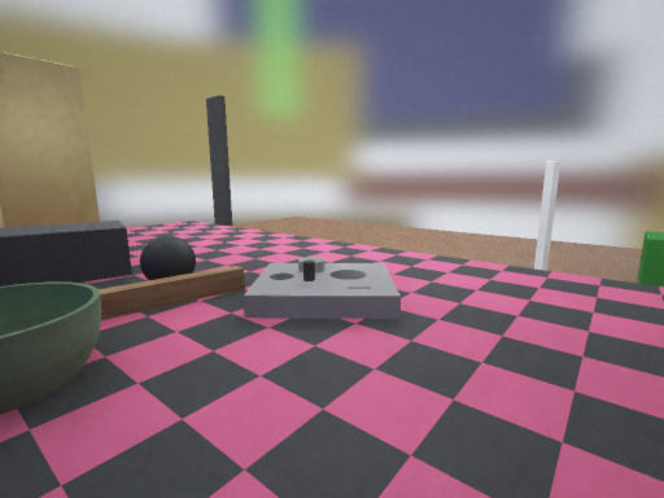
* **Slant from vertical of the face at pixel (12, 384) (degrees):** 19
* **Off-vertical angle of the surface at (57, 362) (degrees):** 17
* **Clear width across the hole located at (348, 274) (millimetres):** 38
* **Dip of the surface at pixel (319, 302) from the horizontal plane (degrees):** 87
